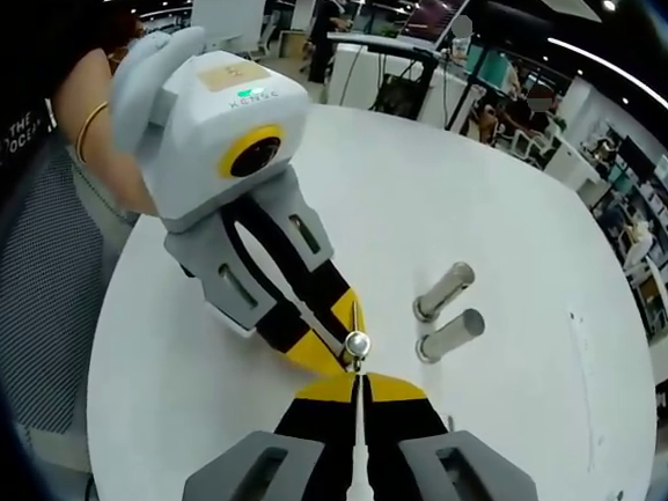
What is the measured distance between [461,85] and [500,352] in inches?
76.40

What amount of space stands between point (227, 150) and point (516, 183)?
56.6cm

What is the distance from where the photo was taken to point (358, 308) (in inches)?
5.68

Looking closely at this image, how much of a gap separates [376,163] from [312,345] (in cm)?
28.3

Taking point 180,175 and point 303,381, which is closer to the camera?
point 180,175

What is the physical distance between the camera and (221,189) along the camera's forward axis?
9.1cm

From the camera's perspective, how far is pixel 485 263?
250 millimetres

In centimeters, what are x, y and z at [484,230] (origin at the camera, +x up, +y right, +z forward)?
(2.9, 20.2, 28.6)

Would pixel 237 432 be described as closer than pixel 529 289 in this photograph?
Yes

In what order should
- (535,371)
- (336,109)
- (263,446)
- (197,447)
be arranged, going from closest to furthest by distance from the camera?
(263,446) < (197,447) < (535,371) < (336,109)

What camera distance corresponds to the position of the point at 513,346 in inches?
7.37

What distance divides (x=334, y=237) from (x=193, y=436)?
215 mm

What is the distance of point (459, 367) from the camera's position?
0.172m

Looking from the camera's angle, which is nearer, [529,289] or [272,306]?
[272,306]

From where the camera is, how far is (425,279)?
224 mm

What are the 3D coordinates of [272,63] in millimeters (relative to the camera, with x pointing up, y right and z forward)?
(3559, -1213, 3511)

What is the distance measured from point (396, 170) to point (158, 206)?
314 mm

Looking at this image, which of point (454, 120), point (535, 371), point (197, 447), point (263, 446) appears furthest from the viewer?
point (454, 120)

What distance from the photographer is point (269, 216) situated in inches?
5.10

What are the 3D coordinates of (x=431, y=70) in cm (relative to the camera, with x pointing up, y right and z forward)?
(55.8, 28.2, 55.0)

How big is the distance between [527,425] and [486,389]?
7.5 centimetres

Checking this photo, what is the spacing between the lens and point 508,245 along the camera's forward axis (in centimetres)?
27.8

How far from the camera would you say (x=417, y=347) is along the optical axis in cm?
18.0
